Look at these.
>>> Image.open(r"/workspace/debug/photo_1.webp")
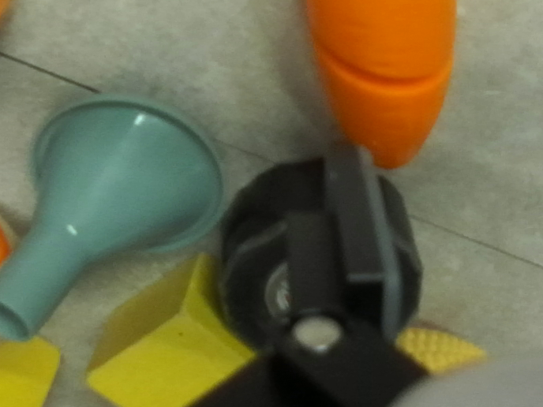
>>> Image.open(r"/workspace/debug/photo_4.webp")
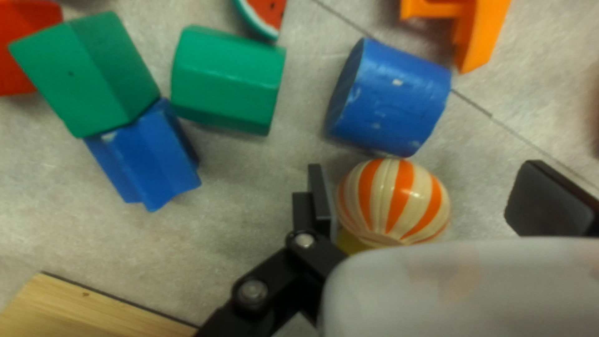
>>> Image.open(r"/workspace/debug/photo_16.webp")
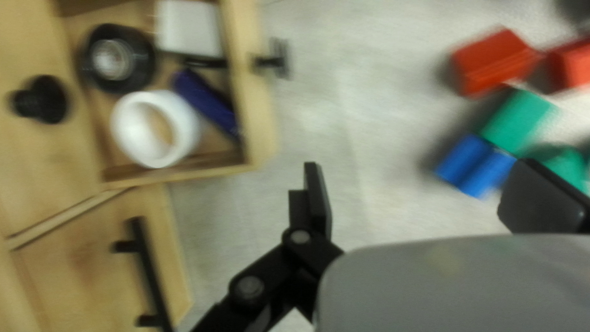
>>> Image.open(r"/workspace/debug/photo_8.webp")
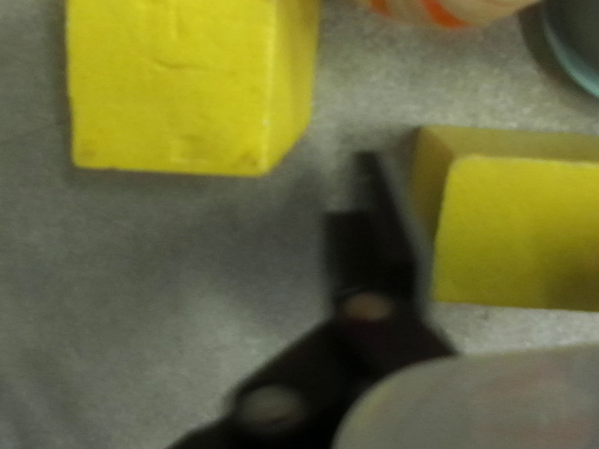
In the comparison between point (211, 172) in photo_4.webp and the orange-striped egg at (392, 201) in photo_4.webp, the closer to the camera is the orange-striped egg at (392, 201) in photo_4.webp.
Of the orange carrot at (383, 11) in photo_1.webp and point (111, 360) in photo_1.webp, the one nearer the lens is the orange carrot at (383, 11) in photo_1.webp.
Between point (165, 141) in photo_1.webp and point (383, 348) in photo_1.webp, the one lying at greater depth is point (165, 141) in photo_1.webp.
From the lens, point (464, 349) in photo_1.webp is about 26.7 cm away.
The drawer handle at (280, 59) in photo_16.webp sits 23.8 cm from the camera.
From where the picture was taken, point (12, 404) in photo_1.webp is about 26.6 cm away.
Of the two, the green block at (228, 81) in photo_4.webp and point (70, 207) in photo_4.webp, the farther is point (70, 207) in photo_4.webp.
